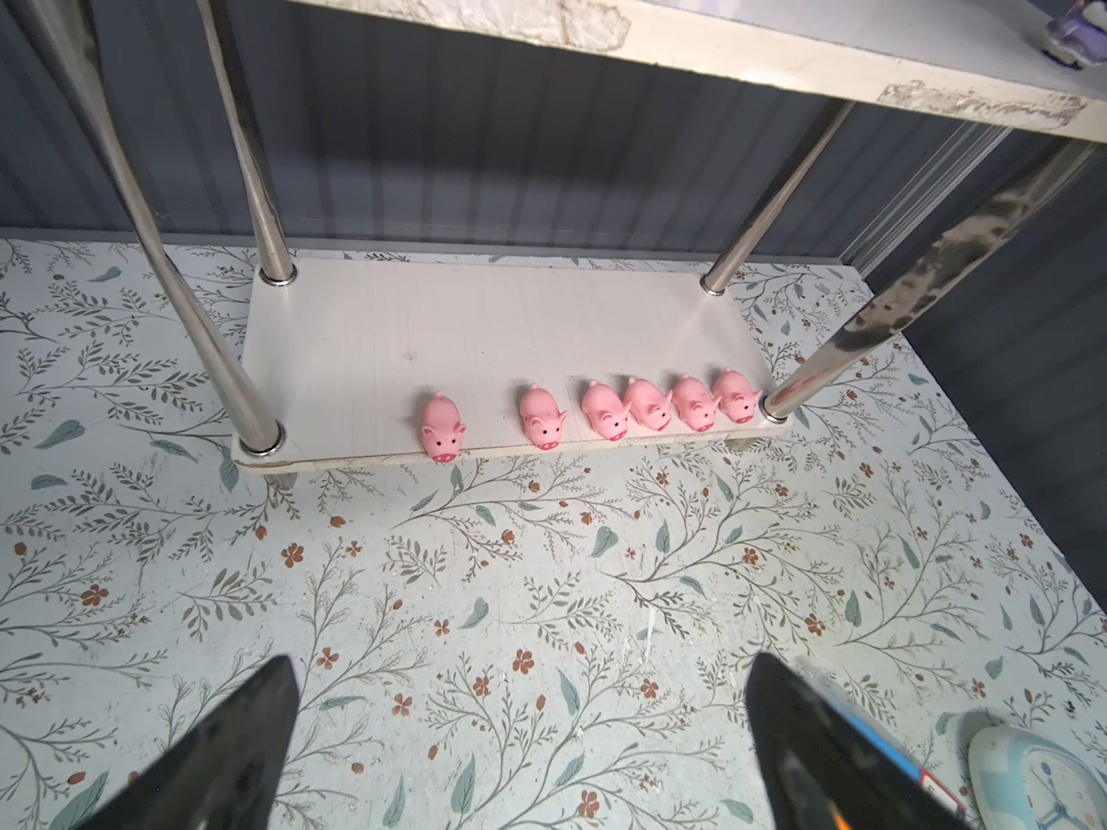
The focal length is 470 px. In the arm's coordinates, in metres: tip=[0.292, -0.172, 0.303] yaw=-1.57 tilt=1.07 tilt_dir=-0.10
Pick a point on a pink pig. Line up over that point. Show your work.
Pink pig: pixel (444, 430)
Going straight down, the gripper lands at: (436, 736)
Error right in the picture: about -0.016 m
Error up in the picture: about 0.177 m
Picture right, in the arm's axes = (cos(yaw), sin(yaw)) = (cos(-1.57), sin(-1.57)) = (0.001, -1.000)
Picture up, in the arm's axes = (-sin(yaw), cos(yaw)) = (1.000, 0.001)
Move = error right * picture right + error up * picture up = -0.016 * (0.001, -1.000) + 0.177 * (1.000, 0.001) = (0.177, 0.016) m
New position = tip + move = (0.292, -0.172) + (0.177, 0.016) = (0.469, -0.156) m
Distance to move = sqrt(0.177^2 + 0.016^2) = 0.178 m
Lined up before the move (within 0.02 m)? 0.178 >= 0.02, so no
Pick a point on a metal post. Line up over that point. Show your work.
Metal post: pixel (57, 32)
Going straight down, the gripper lands at: (436, 736)
Error right in the picture: about -0.137 m
Error up in the picture: about 0.146 m
Picture right, in the arm's axes = (cos(yaw), sin(yaw)) = (cos(-1.57), sin(-1.57)) = (0.001, -1.000)
Picture up, in the arm's axes = (-sin(yaw), cos(yaw)) = (1.000, 0.001)
Move = error right * picture right + error up * picture up = -0.137 * (0.001, -1.000) + 0.146 * (1.000, 0.001) = (0.146, 0.137) m
New position = tip + move = (0.292, -0.172) + (0.146, 0.137) = (0.438, -0.035) m
Distance to move = sqrt(0.146^2 + 0.137^2) = 0.200 m
Lined up before the move (within 0.02 m)? 0.200 >= 0.02, so no
